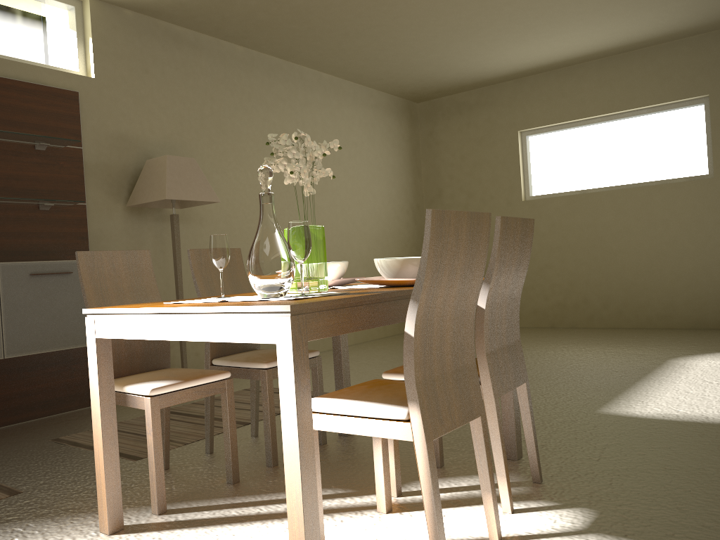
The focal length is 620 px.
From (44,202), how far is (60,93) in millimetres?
847

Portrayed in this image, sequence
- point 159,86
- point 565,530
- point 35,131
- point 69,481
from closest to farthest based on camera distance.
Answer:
1. point 565,530
2. point 69,481
3. point 35,131
4. point 159,86

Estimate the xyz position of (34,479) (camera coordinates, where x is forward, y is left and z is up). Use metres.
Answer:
(2.84, 1.48, -0.96)

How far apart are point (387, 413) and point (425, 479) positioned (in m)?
0.20

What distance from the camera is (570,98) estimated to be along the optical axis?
711cm

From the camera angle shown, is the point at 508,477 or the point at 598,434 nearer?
the point at 508,477

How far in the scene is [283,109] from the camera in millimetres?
6235

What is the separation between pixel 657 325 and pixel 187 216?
16.3 ft

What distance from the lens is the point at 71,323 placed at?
4.00 meters

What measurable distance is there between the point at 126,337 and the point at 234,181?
378cm

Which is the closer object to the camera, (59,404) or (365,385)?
(365,385)

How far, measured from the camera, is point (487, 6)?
5269 millimetres

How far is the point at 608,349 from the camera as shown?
5.50 meters

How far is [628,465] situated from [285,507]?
4.56 ft

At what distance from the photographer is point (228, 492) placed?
2.52 metres

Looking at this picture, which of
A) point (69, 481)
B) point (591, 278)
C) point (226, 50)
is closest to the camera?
point (69, 481)

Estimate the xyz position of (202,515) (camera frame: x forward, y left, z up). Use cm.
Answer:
(229, 58, -90)

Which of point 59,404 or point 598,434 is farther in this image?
point 59,404

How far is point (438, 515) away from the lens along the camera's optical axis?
5.50 ft

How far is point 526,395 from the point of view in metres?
2.40

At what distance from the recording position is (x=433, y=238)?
1656mm

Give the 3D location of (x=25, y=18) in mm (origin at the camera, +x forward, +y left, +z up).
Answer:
(4357, 2336, 1756)

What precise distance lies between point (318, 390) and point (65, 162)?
2629mm
